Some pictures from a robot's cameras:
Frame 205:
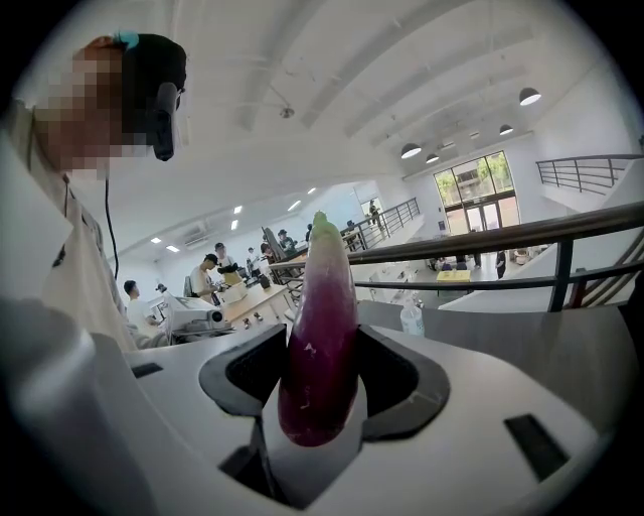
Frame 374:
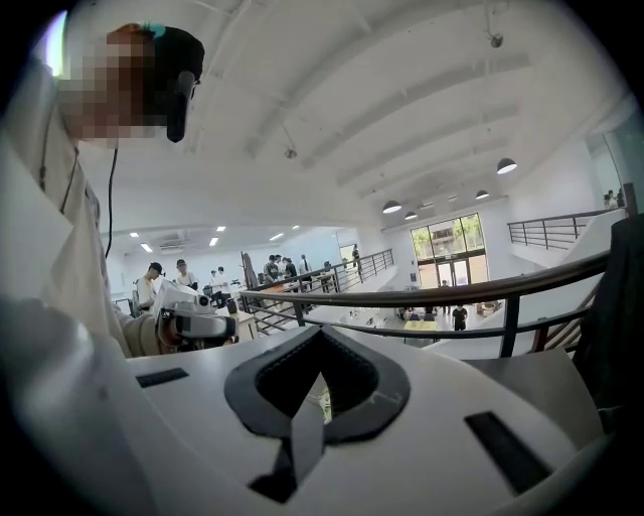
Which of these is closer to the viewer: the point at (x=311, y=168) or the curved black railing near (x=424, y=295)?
It looks like the curved black railing near (x=424, y=295) is nearer.
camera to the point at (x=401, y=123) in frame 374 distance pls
Roughly 2.42m.
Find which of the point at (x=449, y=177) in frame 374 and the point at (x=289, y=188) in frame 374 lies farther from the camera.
The point at (x=449, y=177) in frame 374, by depth.
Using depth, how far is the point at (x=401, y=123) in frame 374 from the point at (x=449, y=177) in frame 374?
Roughly 3.25m in a straight line.
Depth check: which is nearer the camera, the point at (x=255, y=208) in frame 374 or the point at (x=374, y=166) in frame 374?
The point at (x=255, y=208) in frame 374, I think.
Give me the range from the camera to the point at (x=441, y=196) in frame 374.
I'd say 4.80m.
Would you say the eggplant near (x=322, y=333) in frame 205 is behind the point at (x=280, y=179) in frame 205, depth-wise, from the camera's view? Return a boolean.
False
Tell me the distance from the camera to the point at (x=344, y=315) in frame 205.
Close to 0.10m.
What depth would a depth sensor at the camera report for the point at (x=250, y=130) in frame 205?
Looks like 2.33m.
